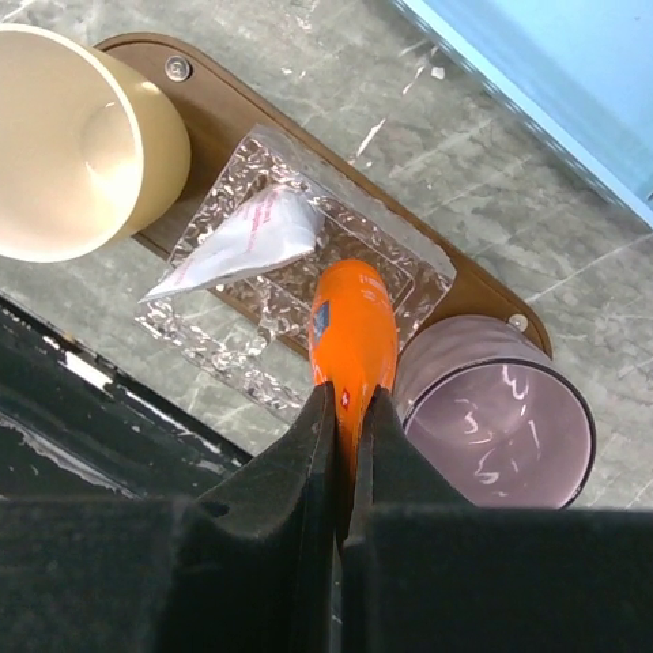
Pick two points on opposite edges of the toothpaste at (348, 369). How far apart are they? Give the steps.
Actual span ≈ 2.1 cm
Opposite edges: (312, 369), (395, 369)
Span in the image = 395 − 312 = 83 px
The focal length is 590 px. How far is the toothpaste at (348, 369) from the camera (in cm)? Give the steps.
Depth = focal length × actual span / span in the image = 590 × 2.1 / 83 = 14.9 cm
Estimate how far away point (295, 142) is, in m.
0.28
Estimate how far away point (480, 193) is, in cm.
33.8
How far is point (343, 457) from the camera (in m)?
0.10
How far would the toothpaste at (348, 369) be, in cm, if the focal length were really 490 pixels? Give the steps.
Depth = focal length × actual span / span in the image = 490 × 2.1 / 83 = 12.4 cm
